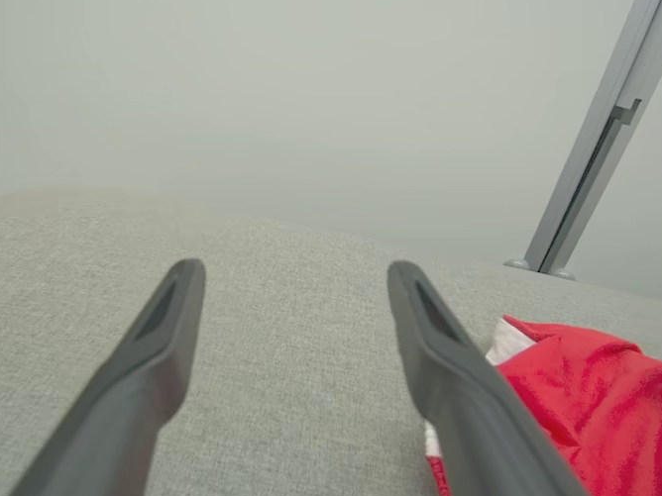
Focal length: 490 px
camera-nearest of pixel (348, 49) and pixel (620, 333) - pixel (620, 333)
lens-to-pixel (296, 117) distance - 27 in
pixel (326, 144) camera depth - 28 in
